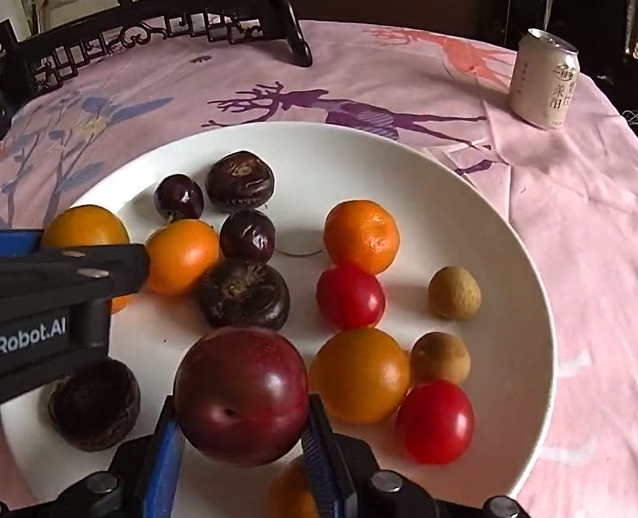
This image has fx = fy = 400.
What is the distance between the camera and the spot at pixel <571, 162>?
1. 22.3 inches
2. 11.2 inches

2

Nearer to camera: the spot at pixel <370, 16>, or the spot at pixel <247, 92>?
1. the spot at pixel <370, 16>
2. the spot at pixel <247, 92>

2

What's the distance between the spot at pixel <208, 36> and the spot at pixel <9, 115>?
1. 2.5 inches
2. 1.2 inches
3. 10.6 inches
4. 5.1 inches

3

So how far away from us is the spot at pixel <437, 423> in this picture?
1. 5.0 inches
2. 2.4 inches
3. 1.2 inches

1

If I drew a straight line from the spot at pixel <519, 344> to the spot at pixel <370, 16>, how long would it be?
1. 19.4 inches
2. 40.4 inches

2

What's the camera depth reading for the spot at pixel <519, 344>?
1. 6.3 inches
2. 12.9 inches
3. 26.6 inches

1

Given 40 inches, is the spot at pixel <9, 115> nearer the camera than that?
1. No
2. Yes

2

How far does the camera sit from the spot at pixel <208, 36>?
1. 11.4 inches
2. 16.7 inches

2

